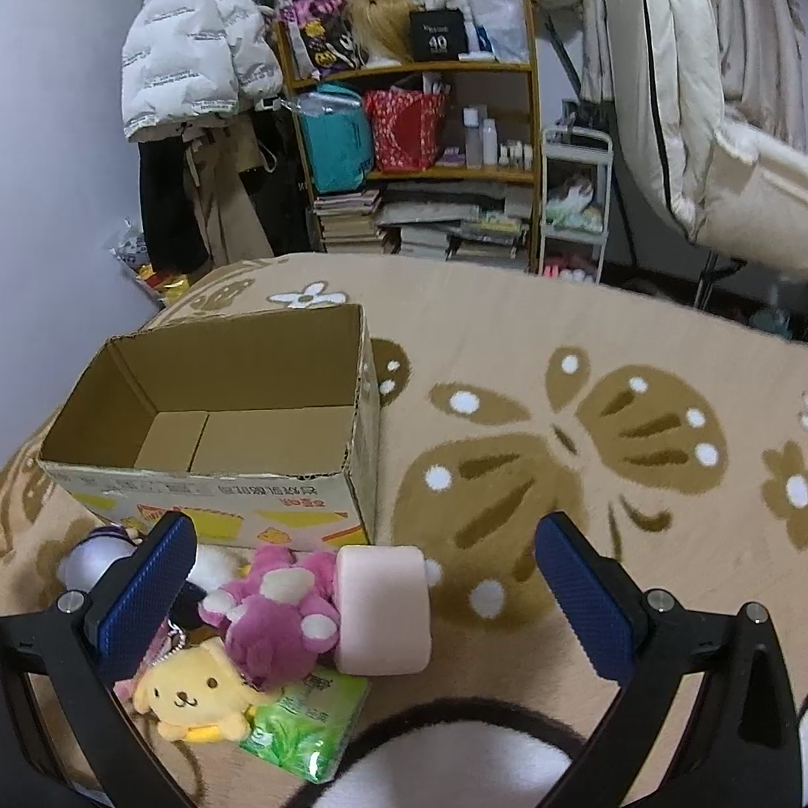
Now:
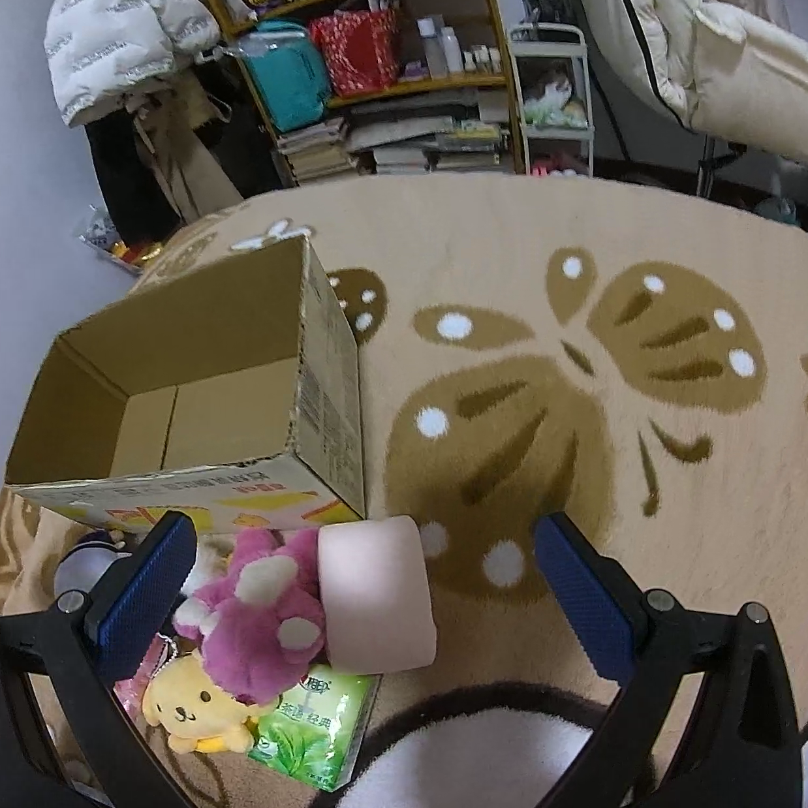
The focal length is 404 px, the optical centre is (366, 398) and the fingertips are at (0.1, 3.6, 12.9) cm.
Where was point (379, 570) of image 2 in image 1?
[390, 584]
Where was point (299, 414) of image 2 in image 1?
[353, 445]
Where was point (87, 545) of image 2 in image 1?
[107, 535]
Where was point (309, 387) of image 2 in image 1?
[358, 428]
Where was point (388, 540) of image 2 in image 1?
[401, 562]
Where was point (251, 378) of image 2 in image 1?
[290, 417]
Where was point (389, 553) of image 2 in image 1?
[401, 572]
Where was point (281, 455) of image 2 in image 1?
[337, 475]
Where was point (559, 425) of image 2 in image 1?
[543, 493]
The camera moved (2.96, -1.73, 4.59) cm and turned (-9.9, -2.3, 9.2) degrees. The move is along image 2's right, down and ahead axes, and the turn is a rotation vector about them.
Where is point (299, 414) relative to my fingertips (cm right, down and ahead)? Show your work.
Match in image 1: (353, 445)
Lens distortion: small
Without the rotation = (353, 445) rotated by (9.9, 2.3, -9.2) degrees = (371, 375)
Shift in x = 371 - 299 = 72 px
Pixels from centre = 371 - 366 = 5 px
Depth = (focal length × move right - pixels from centre × move ahead) / shift = (404 × 2.96 - 5 × 4.59) / 72 = (1195.84 - 22.95) / 72 = 1172.89 / 72 = 16.3 cm
Right of the camera = (x - centre x) × depth / focal length = (299 - 366) × 16.3 / 404 = -2.7 cm
Down from the camera = (y - centre y) × depth / focal length = (414 - 398) × 16.3 / 404 = 0.6 cm
Offset = (right, down, depth) - fingertips = (-2.7, 0.6, 16.3) - (0.1, 3.6, 12.9) = (-2.8, -3.0, 3.4) cm
If I closed now, would that point be between the fingertips? no
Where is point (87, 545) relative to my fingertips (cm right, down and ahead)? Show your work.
Match in image 1: (107, 535)
Lens distortion: too large to triangulate
Depth by eye ≈ 21.9 cm
Right of the camera ≈ -19.5 cm
Down from the camera ≈ 10.3 cm
Offset = (right, down, depth) - fingertips = (-19.5, 10.3, 21.9) - (0.1, 3.6, 12.9) = (-19.6, 6.7, 9.0) cm
If I closed now, would that point be between the fingertips? no
